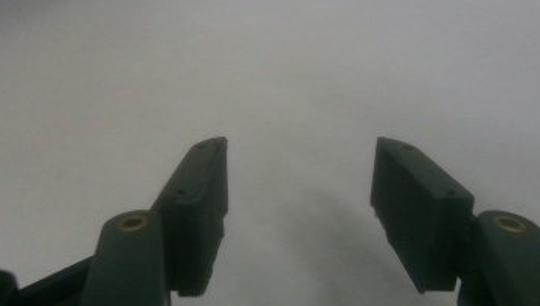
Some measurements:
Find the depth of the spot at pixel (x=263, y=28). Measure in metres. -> ~0.193 metres
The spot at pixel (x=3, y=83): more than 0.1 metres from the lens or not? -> yep
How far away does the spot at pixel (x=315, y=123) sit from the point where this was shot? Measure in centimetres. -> ~15.8 centimetres
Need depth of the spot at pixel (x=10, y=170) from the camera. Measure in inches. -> ~6.4 inches
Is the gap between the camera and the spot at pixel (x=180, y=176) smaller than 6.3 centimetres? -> nope
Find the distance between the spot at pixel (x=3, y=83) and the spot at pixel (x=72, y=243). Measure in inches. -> ~4.7 inches
